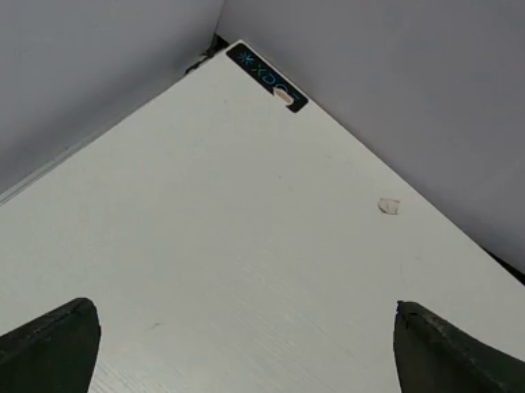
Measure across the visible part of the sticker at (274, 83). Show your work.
Physical size: about 10.9 cm
Edges: (233, 48), (303, 107)
Size in the image = sqrt((303 - 233)^2 + (107 - 48)^2) = 92 px
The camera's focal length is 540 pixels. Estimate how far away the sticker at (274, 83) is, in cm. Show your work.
Depth = focal length * physical size / size in the image = 540 * 10.9 / 92 = 64.0 cm
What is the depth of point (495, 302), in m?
0.610
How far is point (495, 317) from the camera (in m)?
0.600
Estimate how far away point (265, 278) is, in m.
0.515
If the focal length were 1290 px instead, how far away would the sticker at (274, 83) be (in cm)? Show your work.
Depth = focal length * physical size / size in the image = 1290 * 10.9 / 92 = 152.8 cm
